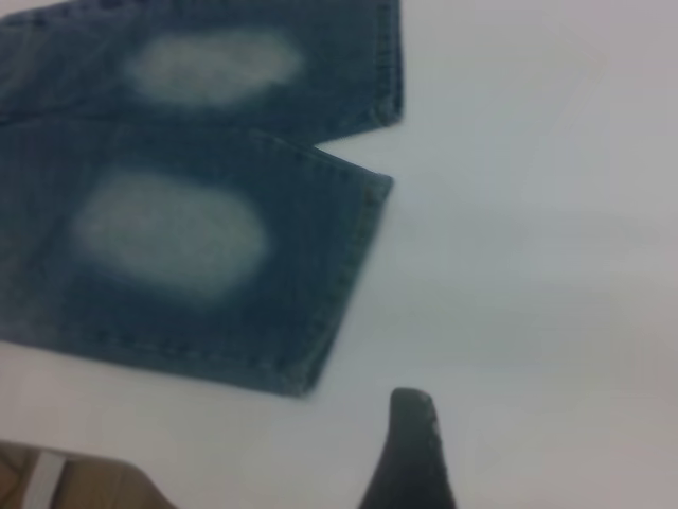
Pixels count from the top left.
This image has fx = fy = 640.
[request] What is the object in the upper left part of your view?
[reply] Blue denim pants or shorts
[request] How far does the camera sit from the surface at (514, 416)?
[reply] The surface at (514, 416) sits about 40.5 cm away.
[request] Where along the depth axis is the white strip near (42, 478), counting from the camera?
[reply] About 44.4 cm.
[request] Distance between the white strip near (42, 478) and the surface at (367, 321) please
[reply] It's about 24.6 cm.
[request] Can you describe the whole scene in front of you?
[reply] A blue denim garment with two legs, each with a faded patch, lies on a plain white surface, coming in from the left. A brown object with a pale strip on it is partly visible in the bottom left corner. A dark gripper finger pokes up from the bottom edge, and the right side of the surface is empty.
[request] How long would a straight line from the surface at (189, 199) to the surface at (514, 416) be?
[reply] About 30.4 cm apart.
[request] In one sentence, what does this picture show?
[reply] It shows the two legs of a faded blue denim garment lying on a white surface, with a dark gripper finger at the bottom and part of a brown object in the bottom left corner.
